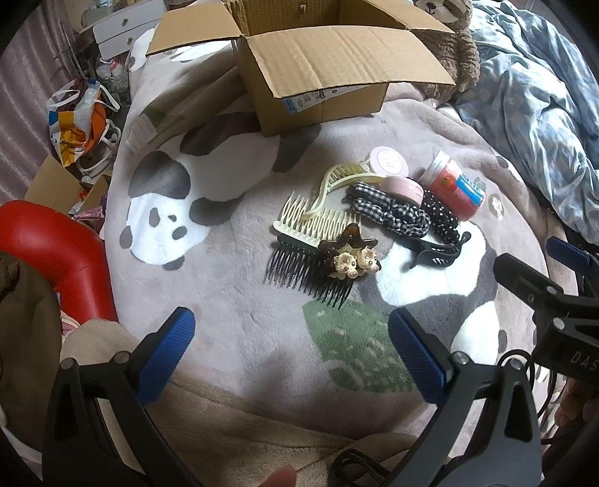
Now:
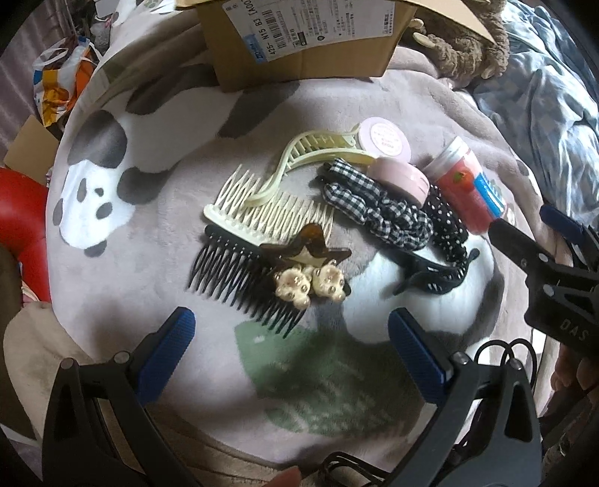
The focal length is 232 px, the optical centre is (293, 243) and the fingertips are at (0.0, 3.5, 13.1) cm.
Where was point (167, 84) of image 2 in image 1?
[213, 129]
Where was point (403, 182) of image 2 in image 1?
[404, 191]
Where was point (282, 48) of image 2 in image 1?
[308, 101]
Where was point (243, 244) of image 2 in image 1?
[304, 246]
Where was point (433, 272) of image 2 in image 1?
[436, 250]
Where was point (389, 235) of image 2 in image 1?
[400, 228]
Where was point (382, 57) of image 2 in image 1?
[379, 97]
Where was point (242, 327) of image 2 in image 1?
[307, 306]
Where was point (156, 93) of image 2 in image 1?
[206, 137]
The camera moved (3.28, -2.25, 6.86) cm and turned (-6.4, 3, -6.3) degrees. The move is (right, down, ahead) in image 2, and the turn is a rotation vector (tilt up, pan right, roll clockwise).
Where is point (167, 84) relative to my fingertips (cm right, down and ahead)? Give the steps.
Same point in image 1: (213, 129)
Lens distortion: too large to triangulate
Estimated depth ~ 16.5 cm
Right of the camera ~ -12.7 cm
Down from the camera ~ -16.0 cm
From the fingertips = (right, down, depth) - fingertips = (-12.7, -16.0, 16.5) - (0.0, 3.5, 13.1) = (-12.7, -19.5, 3.4) cm
Between the fingers? no
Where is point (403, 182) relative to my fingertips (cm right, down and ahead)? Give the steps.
Same point in image 1: (404, 191)
Lens distortion: too large to triangulate
Estimated depth ~ 14.8 cm
Right of the camera ~ 7.8 cm
Down from the camera ~ -4.4 cm
From the fingertips = (right, down, depth) - fingertips = (7.8, -4.4, 14.8) - (0.0, 3.5, 13.1) = (7.8, -7.9, 1.7) cm
Between the fingers? no
